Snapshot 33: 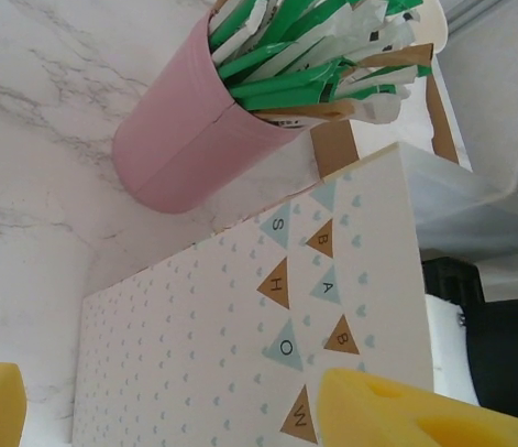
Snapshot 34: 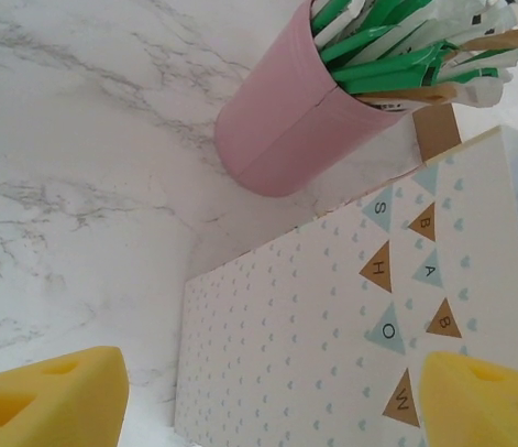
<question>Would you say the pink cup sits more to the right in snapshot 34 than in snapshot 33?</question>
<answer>yes</answer>
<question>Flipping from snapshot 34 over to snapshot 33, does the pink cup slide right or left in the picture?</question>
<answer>left</answer>
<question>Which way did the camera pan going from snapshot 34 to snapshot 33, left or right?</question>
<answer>right</answer>
